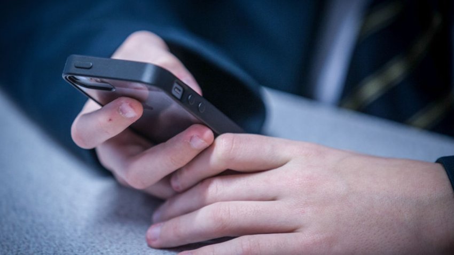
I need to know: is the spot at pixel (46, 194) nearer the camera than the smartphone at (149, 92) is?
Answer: no
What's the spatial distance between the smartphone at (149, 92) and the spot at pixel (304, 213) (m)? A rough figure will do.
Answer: The straight-line distance between the smartphone at (149, 92) and the spot at pixel (304, 213) is 0.12 meters.
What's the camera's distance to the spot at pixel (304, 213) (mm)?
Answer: The spot at pixel (304, 213) is at a depth of 297 millimeters.
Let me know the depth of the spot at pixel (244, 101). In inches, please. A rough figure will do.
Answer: Seen from the camera, the spot at pixel (244, 101) lies at a depth of 15 inches.
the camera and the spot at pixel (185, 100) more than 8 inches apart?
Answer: yes
